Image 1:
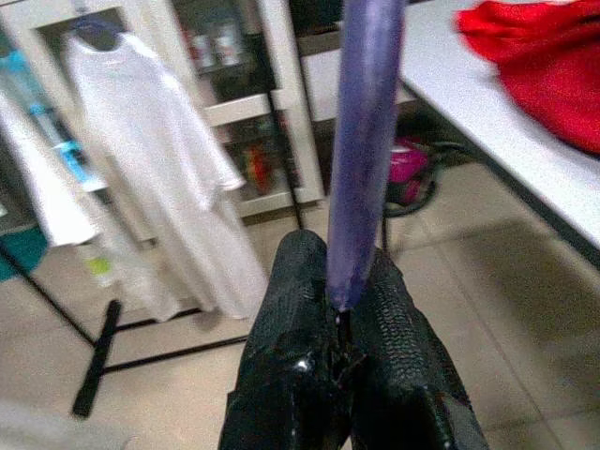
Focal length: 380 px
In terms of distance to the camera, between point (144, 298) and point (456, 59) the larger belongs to point (144, 298).
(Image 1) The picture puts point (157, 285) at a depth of 86.3 centimeters.
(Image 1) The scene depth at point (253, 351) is 6.3 centimeters.
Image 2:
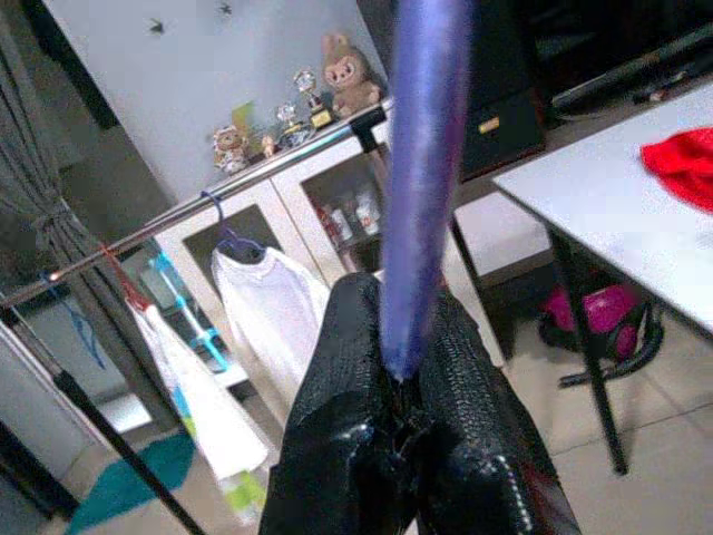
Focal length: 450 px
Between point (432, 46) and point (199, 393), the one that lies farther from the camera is point (199, 393).
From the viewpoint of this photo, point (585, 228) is 47.9 centimeters away.
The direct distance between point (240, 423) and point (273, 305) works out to 18.8 centimeters.
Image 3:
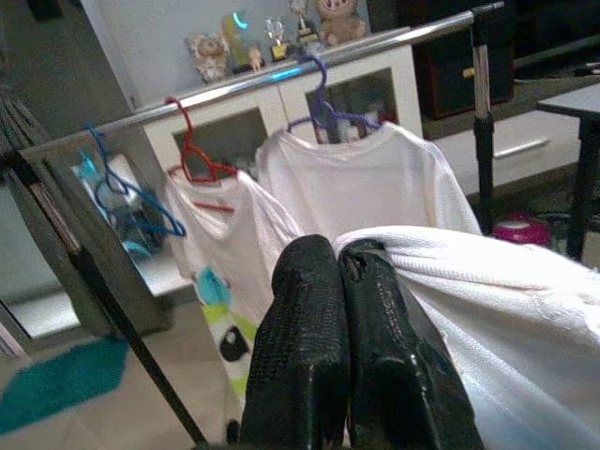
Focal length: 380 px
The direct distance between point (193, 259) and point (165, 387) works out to 25.8 centimeters.
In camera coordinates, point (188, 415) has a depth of 76.4 centimeters.
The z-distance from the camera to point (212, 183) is 57.0 centimeters.
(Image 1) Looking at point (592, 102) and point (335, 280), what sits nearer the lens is point (335, 280).
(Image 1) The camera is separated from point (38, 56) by 100.5 centimeters.
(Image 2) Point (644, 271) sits 37.5 centimeters from the camera.
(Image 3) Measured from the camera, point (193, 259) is 67.9 centimeters away.
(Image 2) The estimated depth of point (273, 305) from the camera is 73.9 centimeters.
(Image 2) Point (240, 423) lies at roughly 66.7 centimeters from the camera.
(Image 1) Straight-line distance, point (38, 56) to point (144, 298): 71.5 centimeters.
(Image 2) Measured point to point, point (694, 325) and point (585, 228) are 18.8 centimeters apart.
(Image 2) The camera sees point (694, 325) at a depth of 31.0 centimeters.
